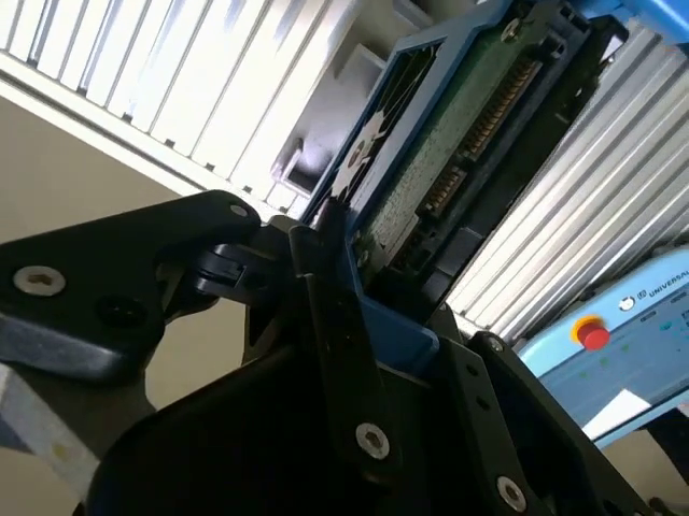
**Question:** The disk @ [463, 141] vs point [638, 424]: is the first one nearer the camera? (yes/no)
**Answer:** Yes.

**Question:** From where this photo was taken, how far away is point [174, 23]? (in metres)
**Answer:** 0.350 m.

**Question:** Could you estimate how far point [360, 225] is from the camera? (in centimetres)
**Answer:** 14.4 cm.

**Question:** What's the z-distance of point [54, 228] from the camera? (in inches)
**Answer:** 17.4 in.

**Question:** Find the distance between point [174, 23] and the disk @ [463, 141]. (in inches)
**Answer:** 13.2 in.

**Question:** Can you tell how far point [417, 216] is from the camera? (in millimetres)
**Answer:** 116 mm.

